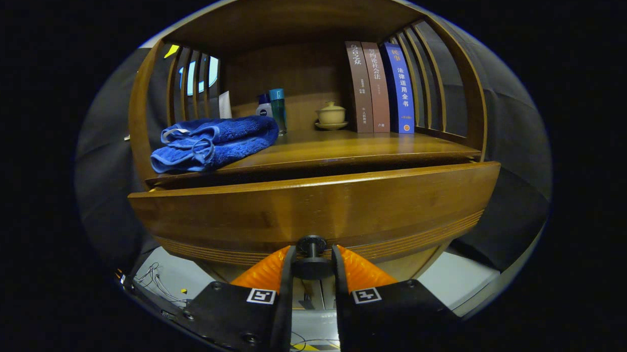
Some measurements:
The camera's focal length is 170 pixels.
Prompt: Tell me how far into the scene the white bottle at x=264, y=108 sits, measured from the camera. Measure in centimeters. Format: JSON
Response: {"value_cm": 39.2}

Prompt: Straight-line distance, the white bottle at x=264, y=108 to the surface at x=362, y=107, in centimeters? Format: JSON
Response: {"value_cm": 25.3}

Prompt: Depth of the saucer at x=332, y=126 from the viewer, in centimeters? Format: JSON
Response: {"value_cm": 37.8}

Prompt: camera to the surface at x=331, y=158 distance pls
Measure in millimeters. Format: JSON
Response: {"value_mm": 155}

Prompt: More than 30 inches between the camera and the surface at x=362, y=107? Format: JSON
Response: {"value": false}

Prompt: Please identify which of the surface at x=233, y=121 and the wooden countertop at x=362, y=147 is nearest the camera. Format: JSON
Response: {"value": "wooden countertop at x=362, y=147"}

